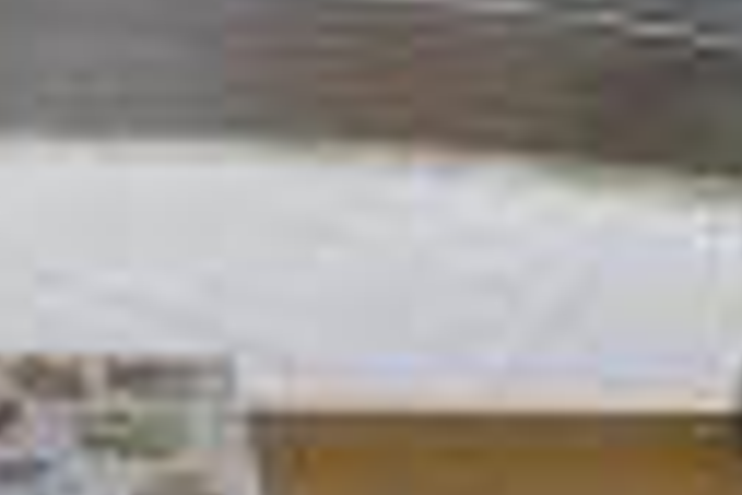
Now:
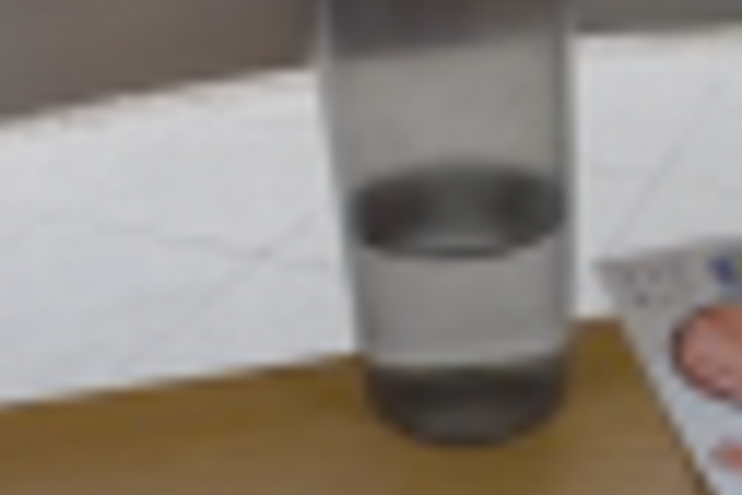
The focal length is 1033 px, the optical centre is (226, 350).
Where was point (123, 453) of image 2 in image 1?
[571, 467]
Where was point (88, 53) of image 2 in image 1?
[530, 108]
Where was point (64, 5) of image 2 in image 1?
[529, 62]
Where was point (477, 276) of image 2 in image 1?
out of view
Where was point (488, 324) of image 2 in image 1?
out of view
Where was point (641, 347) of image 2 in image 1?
out of view
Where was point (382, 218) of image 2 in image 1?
out of view
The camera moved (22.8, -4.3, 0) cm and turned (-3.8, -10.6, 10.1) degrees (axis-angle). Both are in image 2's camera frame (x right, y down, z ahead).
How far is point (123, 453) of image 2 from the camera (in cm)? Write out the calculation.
In image 1: (571, 467)
Lens distortion: too large to triangulate
Estimated depth ≈ 33.5 cm
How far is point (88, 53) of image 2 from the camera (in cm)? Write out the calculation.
In image 1: (530, 108)
Lens distortion: too large to triangulate
Estimated depth ≈ 37.3 cm
